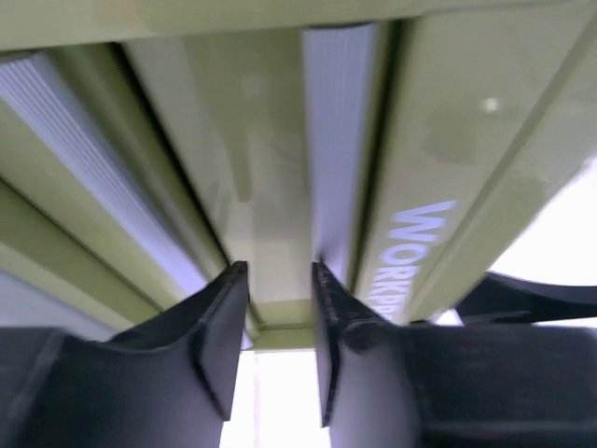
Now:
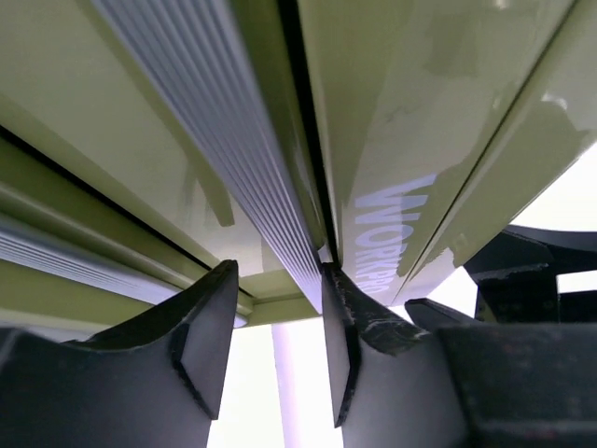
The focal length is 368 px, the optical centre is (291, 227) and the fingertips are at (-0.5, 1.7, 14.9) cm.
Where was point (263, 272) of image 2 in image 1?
[271, 301]
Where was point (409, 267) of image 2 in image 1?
[413, 294]
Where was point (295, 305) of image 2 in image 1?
[297, 335]
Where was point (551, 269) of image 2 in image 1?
[531, 316]
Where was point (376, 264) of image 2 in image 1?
[389, 286]
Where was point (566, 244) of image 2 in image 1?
[544, 293]
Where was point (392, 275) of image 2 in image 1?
[398, 302]
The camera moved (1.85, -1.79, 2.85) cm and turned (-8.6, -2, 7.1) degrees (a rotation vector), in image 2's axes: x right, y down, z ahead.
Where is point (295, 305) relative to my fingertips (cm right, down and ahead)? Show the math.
In image 1: (297, 335)
Lens distortion: small
Without the rotation = (297, 335) rotated by (8.6, 2, -7.1) degrees = (319, 275)
Parallax in y = 275 - 305 = -30 px
Pixels from centre = 275 - 227 = 48 px
Depth = (focal length * move down - pixels from centre * move ahead) / parallax = (368 * (-1.79) - 48 * 2.85) / (-30) = (-658.72 - 136.8) / (-30) = -795.52 / (-30) = 26.5 cm
Right of the camera = (x - centre x) * depth / focal length = (295 - 291) * 26.5 / 368 = 0.3 cm
Down from the camera = (y - centre y) * depth / focal length = (305 - 227) * 26.5 / 368 = 5.6 cm
Offset = (right, down, depth) - fingertips = (0.3, 5.6, 26.5) - (-0.5, 1.7, 14.9) = (0.8, 3.9, 11.6) cm
Would closing now pinch that exact spot? no
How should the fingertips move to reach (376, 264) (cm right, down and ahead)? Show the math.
In image 1: (389, 286)
Lens distortion: small
Without the rotation = (389, 286) rotated by (8.6, 2, -7.1) degrees = (405, 217)
Parallax in y = 217 - 264 = -47 px
Pixels from centre = 217 - 227 = -10 px
Depth = (focal length * move down - pixels from centre * move ahead) / parallax = (368 * (-1.79) - (-10) * 2.85) / (-47) = (-658.72 - (-28.5)) / (-47) = -630.22 / (-47) = 13.4 cm
Right of the camera = (x - centre x) * depth / focal length = (376 - 291) * 13.4 / 368 = 3.1 cm
Down from the camera = (y - centre y) * depth / focal length = (264 - 227) * 13.4 / 368 = 1.3 cm
Offset = (right, down, depth) - fingertips = (3.1, 1.3, 13.4) - (-0.5, 1.7, 14.9) = (3.6, -0.4, -1.5) cm
Would closing now pinch that exact spot? maybe
